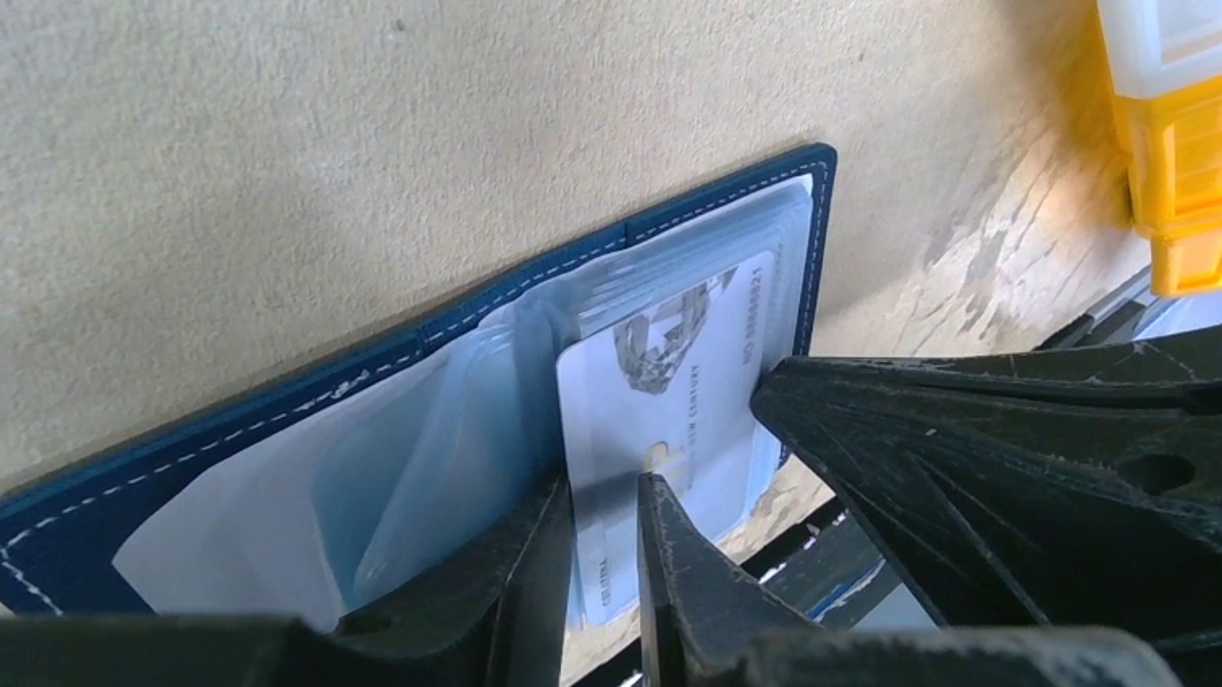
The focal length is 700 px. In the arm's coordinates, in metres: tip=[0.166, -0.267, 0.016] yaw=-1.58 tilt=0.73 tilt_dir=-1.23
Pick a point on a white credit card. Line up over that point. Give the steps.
White credit card: at (661, 372)
Spot straight below the gripper: (603, 485)
Offset right in the picture ≈ 0.016 m
Offset up in the picture ≈ 0.023 m
Picture right, in the arm's axes = (cos(yaw), sin(yaw)) = (cos(-1.58), sin(-1.58)) = (-0.009, -1.000)
Picture up, in the arm's axes = (-sin(yaw), cos(yaw)) = (1.000, -0.009)
Move = offset right × picture right + offset up × picture up = 0.016 × (-0.009, -1.000) + 0.023 × (1.000, -0.009) = (0.023, -0.016) m
Goal = tip + move = (0.166, -0.267) + (0.023, -0.016) = (0.189, -0.283) m
Distance to move = √(0.023² + (-0.016)²) = 0.028 m
Lined up to begin with (within 0.02 m)? 0.028 ≥ 0.02, so no
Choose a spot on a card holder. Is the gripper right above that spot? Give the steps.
Card holder: at (409, 430)
Spot straight below the gripper: (603, 485)
Offset right in the picture ≈ -0.036 m
Offset up in the picture ≈ 0.032 m
Picture right, in the arm's axes = (cos(yaw), sin(yaw)) = (cos(-1.58), sin(-1.58)) = (-0.009, -1.000)
Picture up, in the arm's axes = (-sin(yaw), cos(yaw)) = (1.000, -0.009)
Move = offset right × picture right + offset up × picture up = -0.036 × (-0.009, -1.000) + 0.032 × (1.000, -0.009) = (0.032, 0.036) m
Goal = tip + move = (0.166, -0.267) + (0.032, 0.036) = (0.198, -0.231) m
Distance to move = √(0.032² + 0.036²) = 0.048 m
Lined up (within 0.02 m)? 0.048 ≥ 0.02, so no
